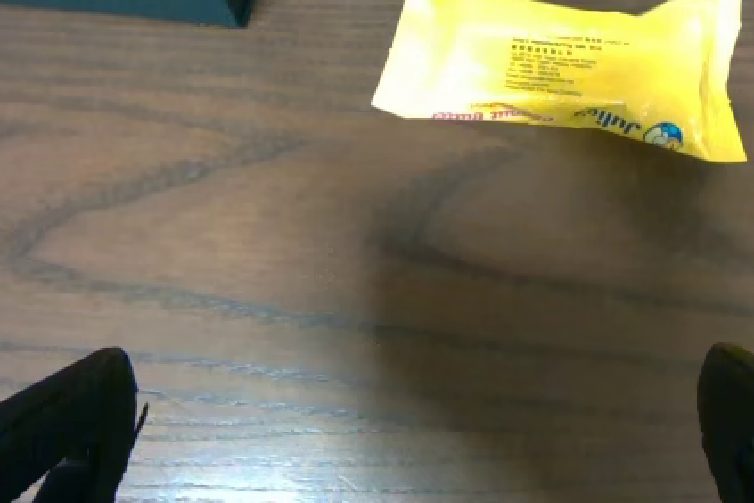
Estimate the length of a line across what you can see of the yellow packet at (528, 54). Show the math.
Actual size ≈ 12.0 cm
Opposite edges: (393, 40), (729, 75)
Size in the image = √((729 − 393)² + (75 − 40)²) = 338 px
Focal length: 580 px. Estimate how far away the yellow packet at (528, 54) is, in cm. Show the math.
Distance from the camera = focal length × actual size ÷ size in the image = 580 × 12.0 ÷ 338 = 20.6 cm
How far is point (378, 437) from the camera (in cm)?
18.3
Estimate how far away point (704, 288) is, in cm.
19.7
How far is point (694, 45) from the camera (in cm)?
20.0
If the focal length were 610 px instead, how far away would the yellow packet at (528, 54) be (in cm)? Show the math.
Distance from the camera = focal length × actual size ÷ size in the image = 610 × 12.0 ÷ 338 = 21.7 cm
